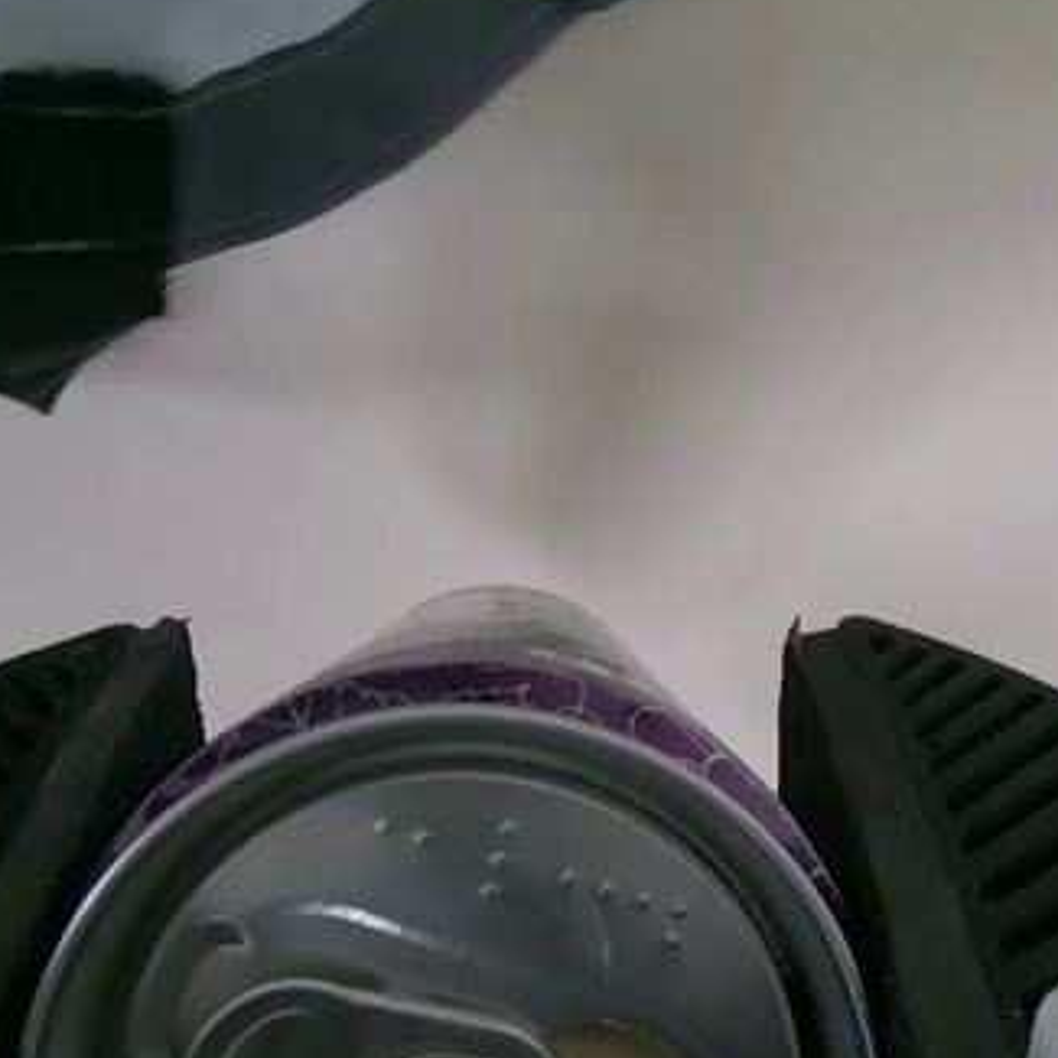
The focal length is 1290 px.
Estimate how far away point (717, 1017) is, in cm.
8.1
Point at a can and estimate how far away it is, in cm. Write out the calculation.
Pixel: (447, 1033)
Edge pixels: (47, 973), (854, 973)
Size in the image = 854 - 47 = 807 px
Real size ≈ 5.1 cm
Distance from the camera = focal length × real size / size in the image = 1290 × 5.1 / 807 = 8.2 cm
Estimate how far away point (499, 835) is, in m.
0.083
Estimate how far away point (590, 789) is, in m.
0.084
